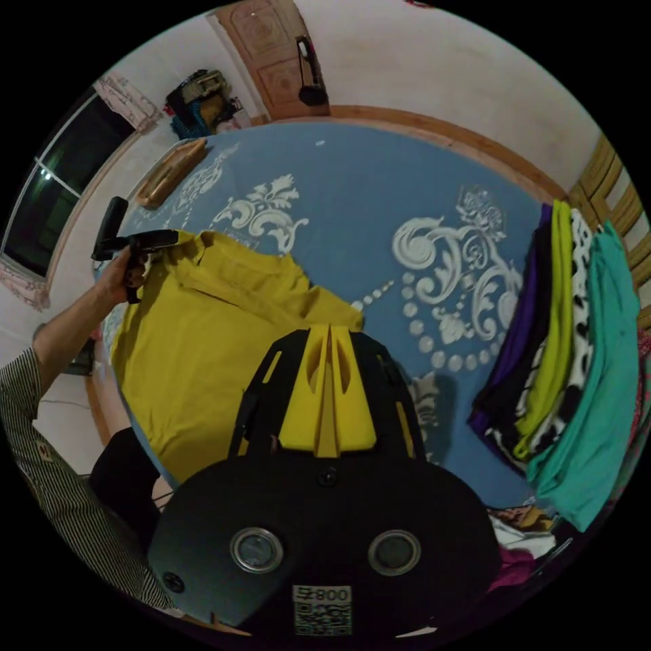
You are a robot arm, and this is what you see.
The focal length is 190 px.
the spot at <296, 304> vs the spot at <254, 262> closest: the spot at <296, 304>
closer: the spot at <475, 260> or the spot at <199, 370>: the spot at <475, 260>
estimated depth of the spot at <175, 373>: 34 cm
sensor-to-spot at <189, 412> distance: 32 cm
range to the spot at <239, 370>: 31 cm
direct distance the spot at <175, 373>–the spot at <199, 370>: 8 cm
